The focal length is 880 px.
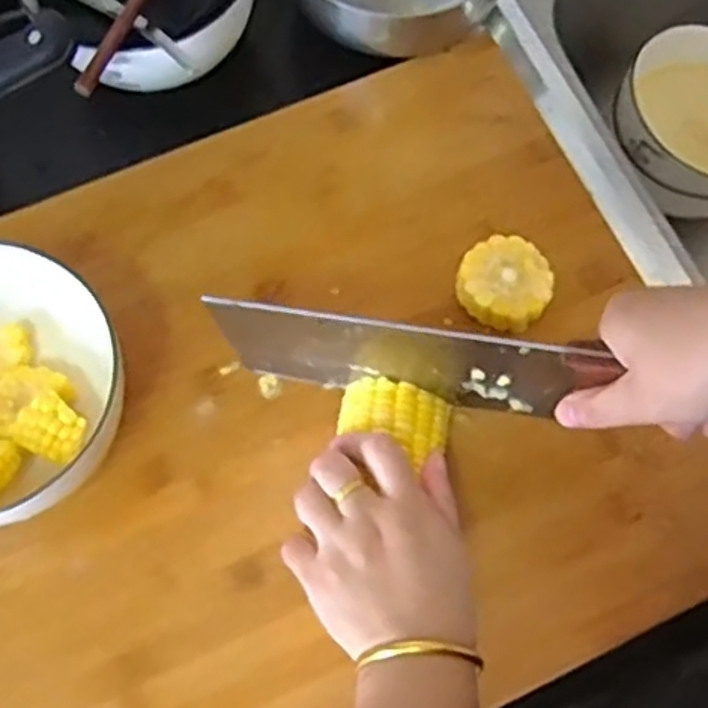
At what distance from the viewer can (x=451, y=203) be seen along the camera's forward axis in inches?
22.33

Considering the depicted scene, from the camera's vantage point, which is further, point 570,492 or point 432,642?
point 570,492

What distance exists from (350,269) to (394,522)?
0.191m

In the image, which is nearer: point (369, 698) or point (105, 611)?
point (369, 698)

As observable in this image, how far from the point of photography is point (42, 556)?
478 mm

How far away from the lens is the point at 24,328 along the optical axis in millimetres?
497

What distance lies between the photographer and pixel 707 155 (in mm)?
755

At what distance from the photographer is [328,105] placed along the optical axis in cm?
58.5

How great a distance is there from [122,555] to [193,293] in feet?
0.525

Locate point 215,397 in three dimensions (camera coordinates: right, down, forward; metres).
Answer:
(-0.080, 0.026, 0.512)

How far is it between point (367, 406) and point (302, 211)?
161 millimetres

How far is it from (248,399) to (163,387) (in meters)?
0.051

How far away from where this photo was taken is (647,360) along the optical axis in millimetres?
359

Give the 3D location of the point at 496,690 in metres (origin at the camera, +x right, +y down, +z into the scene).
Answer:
(0.075, 0.176, 0.446)

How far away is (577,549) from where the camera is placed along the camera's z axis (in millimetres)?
480

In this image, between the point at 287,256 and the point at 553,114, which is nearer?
the point at 287,256

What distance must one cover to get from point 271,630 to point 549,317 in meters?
0.241

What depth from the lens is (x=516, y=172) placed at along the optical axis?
56.8 cm

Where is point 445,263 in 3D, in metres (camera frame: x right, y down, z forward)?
(0.057, -0.055, 0.546)

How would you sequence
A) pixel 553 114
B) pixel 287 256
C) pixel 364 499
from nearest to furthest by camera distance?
pixel 364 499 < pixel 287 256 < pixel 553 114

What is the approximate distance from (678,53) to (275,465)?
0.498 m

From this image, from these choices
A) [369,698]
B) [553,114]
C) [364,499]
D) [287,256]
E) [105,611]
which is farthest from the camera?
[553,114]

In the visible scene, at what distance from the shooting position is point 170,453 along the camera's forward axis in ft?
1.637
